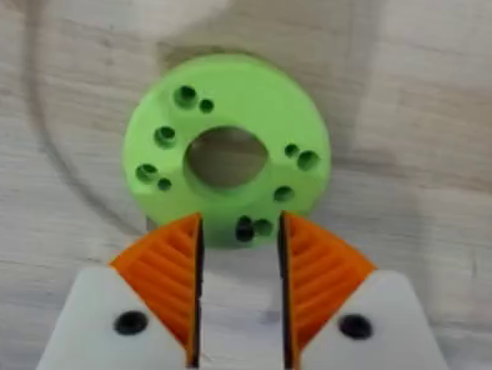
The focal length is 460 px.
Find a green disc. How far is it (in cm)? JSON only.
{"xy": [226, 90], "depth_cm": 17.8}
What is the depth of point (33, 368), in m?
0.285
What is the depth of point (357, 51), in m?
0.191
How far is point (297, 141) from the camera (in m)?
0.188
